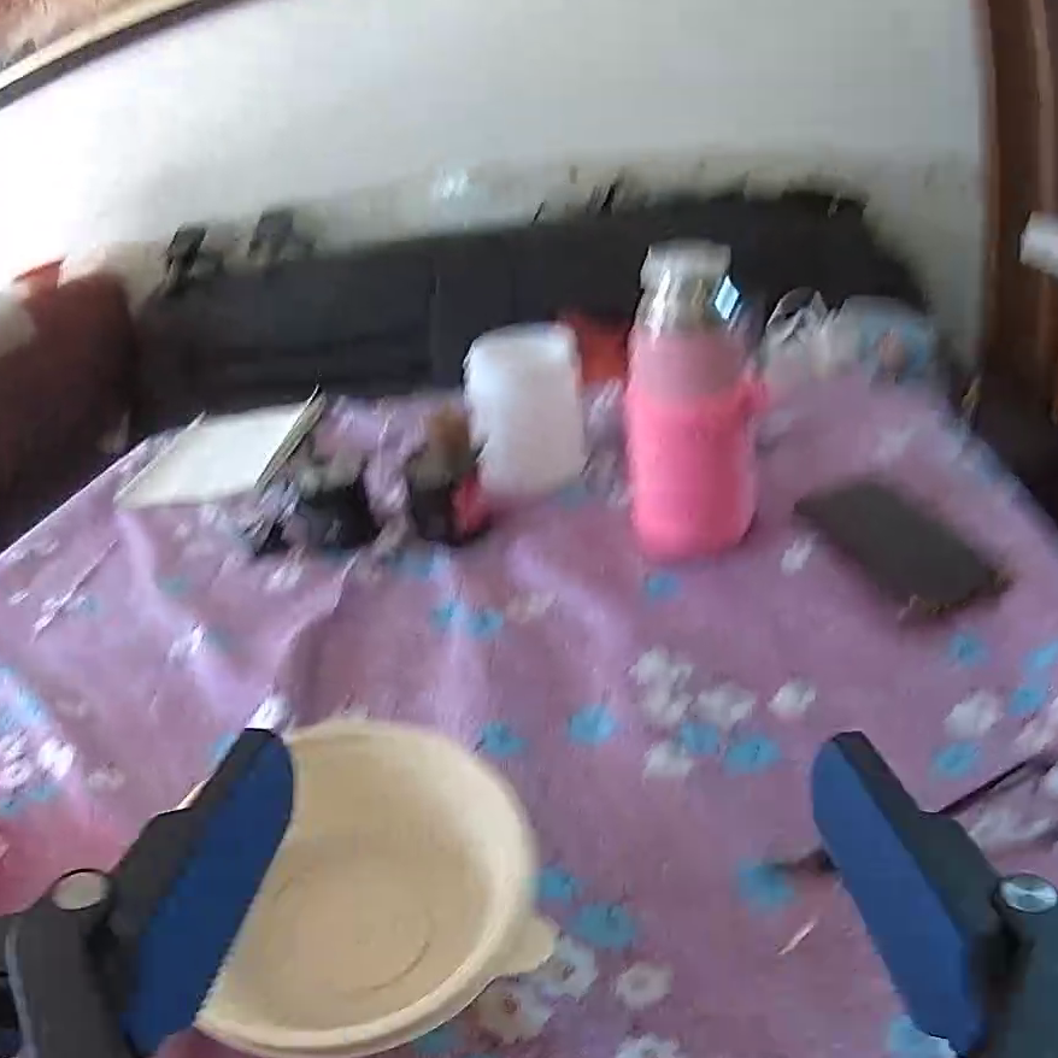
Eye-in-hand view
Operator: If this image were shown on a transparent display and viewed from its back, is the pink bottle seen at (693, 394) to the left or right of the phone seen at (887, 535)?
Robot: Right.
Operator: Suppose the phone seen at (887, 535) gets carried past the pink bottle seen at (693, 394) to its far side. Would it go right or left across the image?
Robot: Left.
